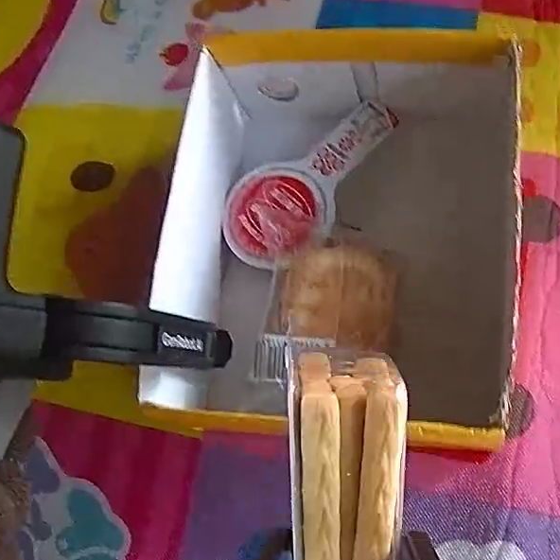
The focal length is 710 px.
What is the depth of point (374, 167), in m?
0.366
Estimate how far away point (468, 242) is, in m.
0.344
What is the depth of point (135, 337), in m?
0.224
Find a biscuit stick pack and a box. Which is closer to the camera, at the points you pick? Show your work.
Biscuit stick pack: at (348, 405), depth ≈ 12.1 cm
Box: at (432, 196), depth ≈ 35.5 cm
Compare the depths: 12.1 < 35.5
Closer: biscuit stick pack
